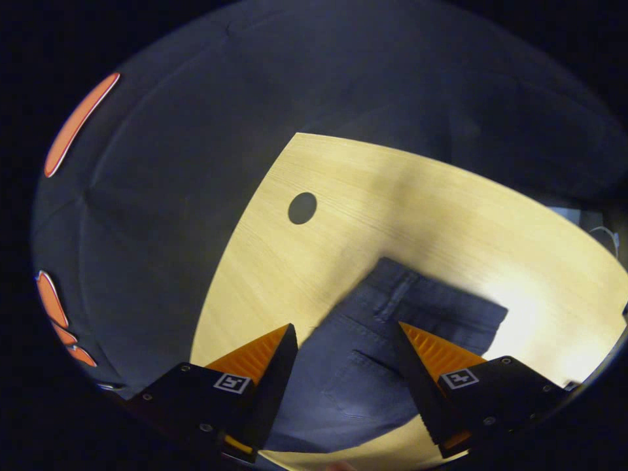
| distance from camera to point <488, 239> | 164 mm |
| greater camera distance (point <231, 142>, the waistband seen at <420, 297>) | point <231, 142> |
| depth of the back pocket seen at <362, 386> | 183 mm |
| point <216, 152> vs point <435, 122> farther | point <435, 122> |
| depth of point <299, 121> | 378 mm |
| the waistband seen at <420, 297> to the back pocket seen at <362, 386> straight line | 144 mm |
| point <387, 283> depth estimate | 213 mm |
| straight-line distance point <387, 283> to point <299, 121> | 386 mm |
